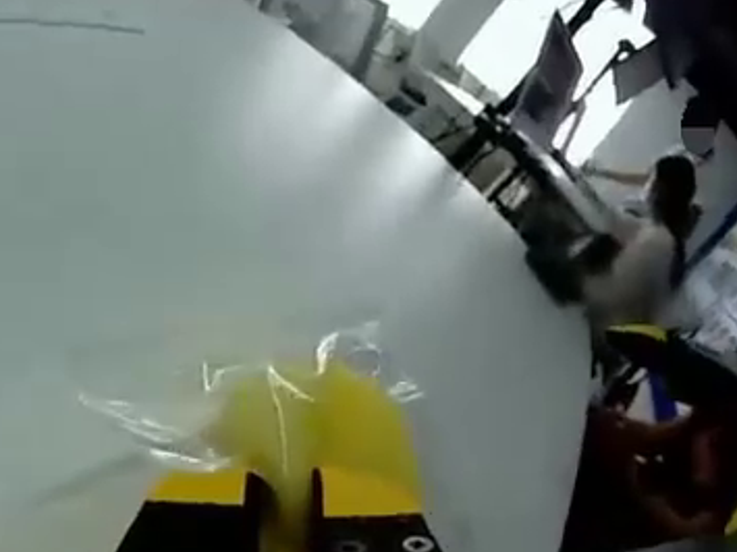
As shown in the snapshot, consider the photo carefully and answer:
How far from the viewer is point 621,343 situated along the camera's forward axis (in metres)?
0.277

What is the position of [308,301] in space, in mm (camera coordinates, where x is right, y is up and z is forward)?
(-32, -14, 236)

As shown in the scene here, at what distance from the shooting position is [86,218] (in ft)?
0.555

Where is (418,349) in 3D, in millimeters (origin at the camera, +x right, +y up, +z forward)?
(32, -46, 275)

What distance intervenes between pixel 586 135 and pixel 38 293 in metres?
3.981

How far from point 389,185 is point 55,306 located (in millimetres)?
354

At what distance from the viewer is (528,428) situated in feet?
0.990

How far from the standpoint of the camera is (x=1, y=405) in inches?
3.85

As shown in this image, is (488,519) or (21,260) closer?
(21,260)

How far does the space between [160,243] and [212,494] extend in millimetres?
142

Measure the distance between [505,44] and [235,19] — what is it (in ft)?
12.146

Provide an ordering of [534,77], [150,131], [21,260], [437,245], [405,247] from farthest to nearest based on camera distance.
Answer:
[534,77], [437,245], [405,247], [150,131], [21,260]

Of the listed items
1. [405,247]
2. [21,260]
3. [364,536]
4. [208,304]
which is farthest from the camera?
[405,247]

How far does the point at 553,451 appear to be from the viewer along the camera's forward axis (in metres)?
0.304

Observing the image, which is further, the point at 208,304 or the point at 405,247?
the point at 405,247

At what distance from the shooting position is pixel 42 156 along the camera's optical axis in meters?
0.172

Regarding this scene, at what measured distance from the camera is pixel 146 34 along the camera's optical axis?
0.347 meters

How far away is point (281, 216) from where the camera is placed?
0.275m

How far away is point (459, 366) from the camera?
29.3 cm

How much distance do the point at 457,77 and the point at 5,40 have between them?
12.986ft

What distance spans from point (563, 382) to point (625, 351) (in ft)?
0.450

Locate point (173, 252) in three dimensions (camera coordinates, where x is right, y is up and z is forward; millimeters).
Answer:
(-92, 11, 194)

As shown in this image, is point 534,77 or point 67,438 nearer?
point 67,438
